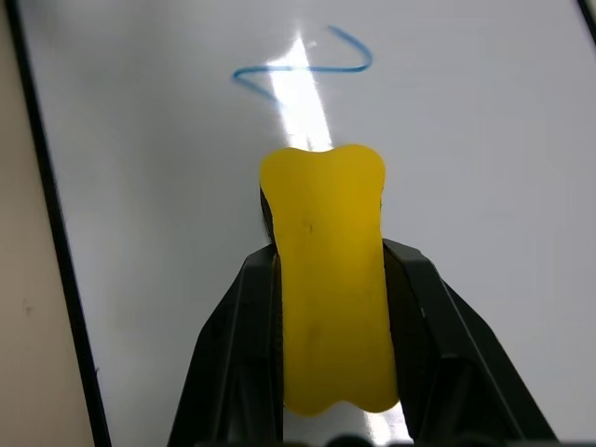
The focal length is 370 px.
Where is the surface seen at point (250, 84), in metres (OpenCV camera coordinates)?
(-0.016, -0.051, 0.135)

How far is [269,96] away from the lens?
135mm

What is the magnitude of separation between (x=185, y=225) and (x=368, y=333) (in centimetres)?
7.2

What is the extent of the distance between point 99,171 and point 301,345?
0.311 feet

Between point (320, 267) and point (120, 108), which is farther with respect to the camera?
point (120, 108)

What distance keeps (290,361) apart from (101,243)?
0.265ft

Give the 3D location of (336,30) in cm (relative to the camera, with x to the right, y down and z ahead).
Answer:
(1.6, -7.4, 13.9)

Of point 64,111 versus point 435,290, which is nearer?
point 435,290

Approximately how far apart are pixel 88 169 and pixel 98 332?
5.5 cm

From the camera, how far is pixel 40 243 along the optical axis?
0.402 ft

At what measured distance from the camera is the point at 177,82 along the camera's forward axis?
13.3 centimetres

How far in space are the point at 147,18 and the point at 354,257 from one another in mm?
120

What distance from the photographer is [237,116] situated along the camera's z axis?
5.21 inches

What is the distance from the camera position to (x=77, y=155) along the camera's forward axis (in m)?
0.13

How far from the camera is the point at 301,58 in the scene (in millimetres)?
137

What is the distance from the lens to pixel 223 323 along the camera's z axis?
0.218 ft

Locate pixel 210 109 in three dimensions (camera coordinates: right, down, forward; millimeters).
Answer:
(-30, -41, 132)

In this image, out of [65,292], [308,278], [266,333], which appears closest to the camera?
[266,333]

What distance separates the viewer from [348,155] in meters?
0.10

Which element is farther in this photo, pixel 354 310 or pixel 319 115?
pixel 319 115

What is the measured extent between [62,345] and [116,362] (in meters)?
0.02

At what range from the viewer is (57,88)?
131 mm

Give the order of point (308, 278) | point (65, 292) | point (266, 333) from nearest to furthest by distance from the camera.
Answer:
point (266, 333) < point (308, 278) < point (65, 292)
